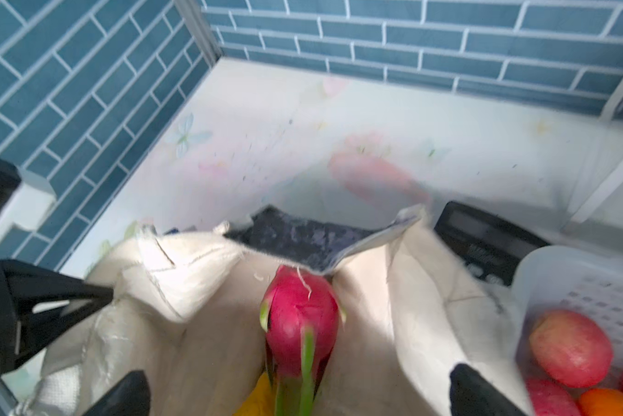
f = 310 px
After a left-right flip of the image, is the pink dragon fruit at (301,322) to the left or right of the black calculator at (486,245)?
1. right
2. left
1
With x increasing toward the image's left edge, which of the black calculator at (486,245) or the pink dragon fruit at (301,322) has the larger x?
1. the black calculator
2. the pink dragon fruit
2
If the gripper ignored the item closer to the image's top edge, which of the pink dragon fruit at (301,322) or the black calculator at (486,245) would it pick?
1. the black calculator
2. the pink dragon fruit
2
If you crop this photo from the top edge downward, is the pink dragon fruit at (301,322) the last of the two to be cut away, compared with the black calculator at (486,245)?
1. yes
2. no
1
